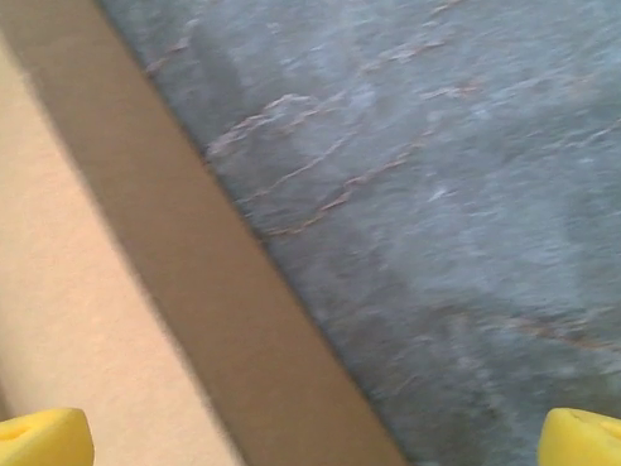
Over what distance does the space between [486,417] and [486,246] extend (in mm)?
37

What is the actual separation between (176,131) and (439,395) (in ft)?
0.343

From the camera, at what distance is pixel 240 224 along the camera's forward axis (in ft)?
0.454

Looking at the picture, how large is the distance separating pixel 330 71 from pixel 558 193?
0.203 feet

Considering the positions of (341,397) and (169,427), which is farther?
(169,427)

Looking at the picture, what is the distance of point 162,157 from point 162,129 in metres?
0.013

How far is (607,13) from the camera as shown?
9.3 centimetres

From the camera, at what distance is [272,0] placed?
0.134 meters

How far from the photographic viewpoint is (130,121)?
0.141 metres

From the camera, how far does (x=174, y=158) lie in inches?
5.58

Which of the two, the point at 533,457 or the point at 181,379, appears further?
the point at 181,379

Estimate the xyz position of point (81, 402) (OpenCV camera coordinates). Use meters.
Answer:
(-0.085, 0.063, 0.181)

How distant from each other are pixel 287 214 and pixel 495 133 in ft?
0.184

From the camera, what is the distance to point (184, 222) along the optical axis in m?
0.128

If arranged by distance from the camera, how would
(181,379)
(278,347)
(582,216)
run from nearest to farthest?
(582,216)
(278,347)
(181,379)

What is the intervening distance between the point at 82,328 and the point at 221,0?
0.123 metres

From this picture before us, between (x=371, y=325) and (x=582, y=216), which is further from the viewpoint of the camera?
(x=371, y=325)

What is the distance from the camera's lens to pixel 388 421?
0.119 meters

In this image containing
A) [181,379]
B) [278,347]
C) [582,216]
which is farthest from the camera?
[181,379]

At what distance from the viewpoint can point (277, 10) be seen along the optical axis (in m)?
0.133

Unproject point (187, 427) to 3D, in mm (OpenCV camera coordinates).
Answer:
(-38, 60, 151)

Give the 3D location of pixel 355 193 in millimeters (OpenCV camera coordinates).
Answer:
(11, -10, 122)

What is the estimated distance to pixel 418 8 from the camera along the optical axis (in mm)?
113
